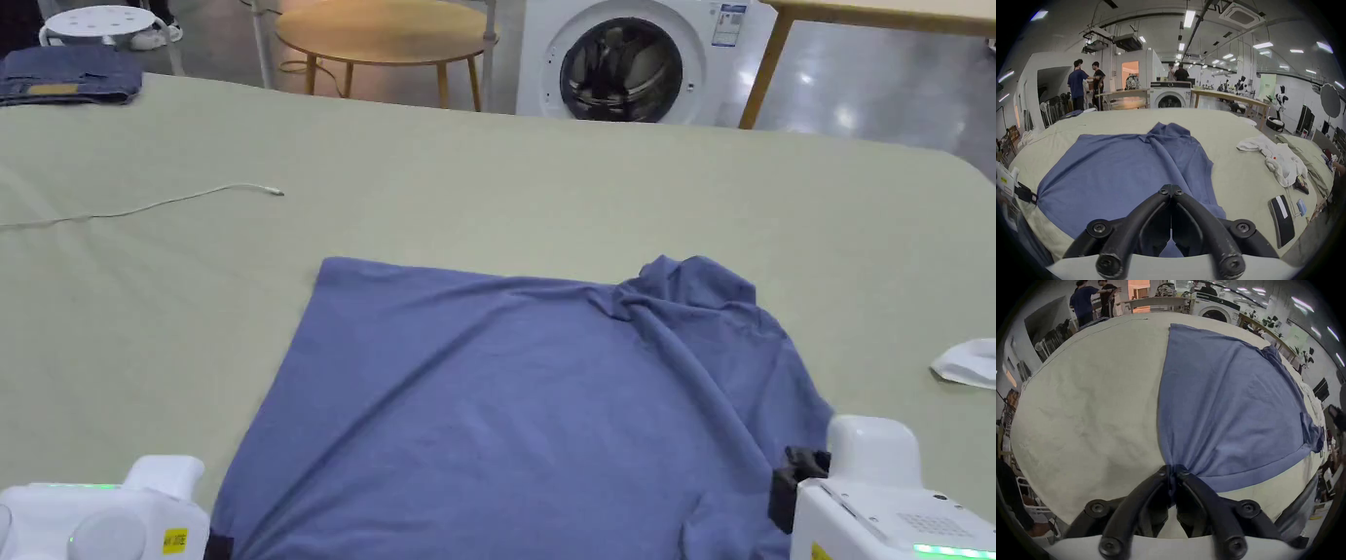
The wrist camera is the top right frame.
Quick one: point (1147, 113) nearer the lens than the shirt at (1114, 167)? no
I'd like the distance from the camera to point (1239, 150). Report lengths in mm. Approximately 387 mm.
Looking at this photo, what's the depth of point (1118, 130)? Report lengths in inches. 21.0 in or so.
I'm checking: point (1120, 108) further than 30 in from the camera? yes
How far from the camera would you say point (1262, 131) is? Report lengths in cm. 219.2 cm, roughly.
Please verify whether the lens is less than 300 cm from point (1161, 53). no
